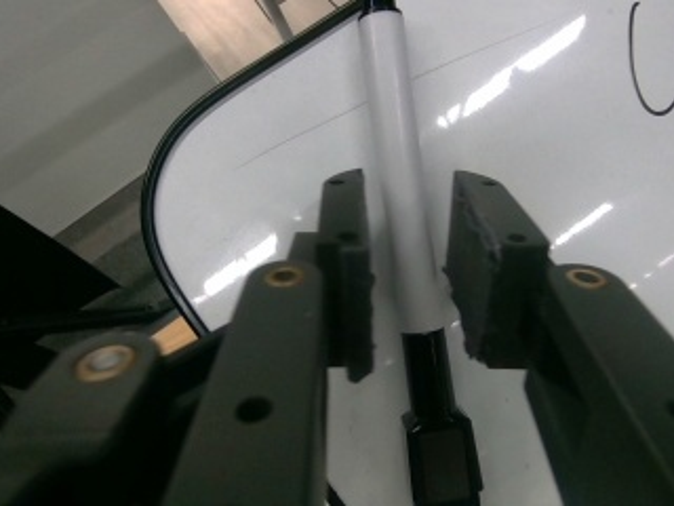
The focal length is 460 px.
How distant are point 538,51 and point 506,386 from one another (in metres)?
0.09

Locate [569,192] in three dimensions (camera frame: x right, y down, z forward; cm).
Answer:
(5.9, -1.5, 11.1)

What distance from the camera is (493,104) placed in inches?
4.37

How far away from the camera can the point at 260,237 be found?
0.11m

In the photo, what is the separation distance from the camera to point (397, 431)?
11.2 cm

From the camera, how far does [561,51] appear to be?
111 millimetres

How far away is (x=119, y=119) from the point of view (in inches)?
57.87

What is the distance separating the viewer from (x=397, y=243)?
99 mm

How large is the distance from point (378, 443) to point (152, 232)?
7.4 centimetres

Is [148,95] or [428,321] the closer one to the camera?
[428,321]

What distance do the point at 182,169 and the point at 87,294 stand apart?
1.30 meters

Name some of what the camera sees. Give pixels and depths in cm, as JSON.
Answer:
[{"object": "marker", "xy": [403, 211], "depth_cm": 9.8}]

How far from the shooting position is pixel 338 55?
0.365 feet

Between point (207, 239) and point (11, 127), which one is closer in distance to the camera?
point (207, 239)

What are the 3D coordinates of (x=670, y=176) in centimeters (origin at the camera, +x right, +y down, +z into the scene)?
(8.7, -2.0, 11.1)

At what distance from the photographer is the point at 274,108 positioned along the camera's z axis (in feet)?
0.37

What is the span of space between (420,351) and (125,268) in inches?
62.04
